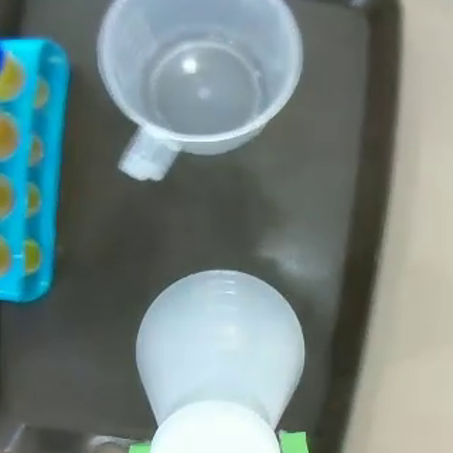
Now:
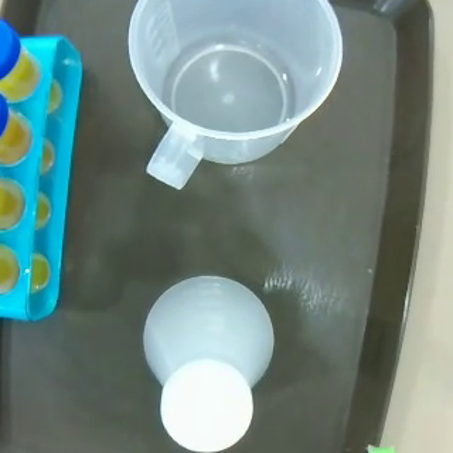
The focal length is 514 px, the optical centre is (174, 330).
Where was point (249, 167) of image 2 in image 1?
[227, 156]
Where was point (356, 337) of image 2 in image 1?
[328, 315]
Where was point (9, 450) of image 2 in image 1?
[8, 421]
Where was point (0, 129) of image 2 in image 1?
out of view
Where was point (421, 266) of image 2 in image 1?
[392, 248]
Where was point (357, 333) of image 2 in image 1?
[329, 311]
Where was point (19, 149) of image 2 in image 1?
[8, 146]
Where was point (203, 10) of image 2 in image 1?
[177, 12]
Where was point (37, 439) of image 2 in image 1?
[33, 410]
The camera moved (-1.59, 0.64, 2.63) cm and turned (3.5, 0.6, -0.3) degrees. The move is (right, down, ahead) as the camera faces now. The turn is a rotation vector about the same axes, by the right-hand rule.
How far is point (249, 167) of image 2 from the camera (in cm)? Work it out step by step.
Same point in image 1: (227, 156)
Lens distortion: too large to triangulate
Depth ≈ 31.9 cm
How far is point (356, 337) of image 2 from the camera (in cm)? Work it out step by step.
Same point in image 1: (328, 315)
Lens distortion: too large to triangulate
Depth ≈ 33.7 cm
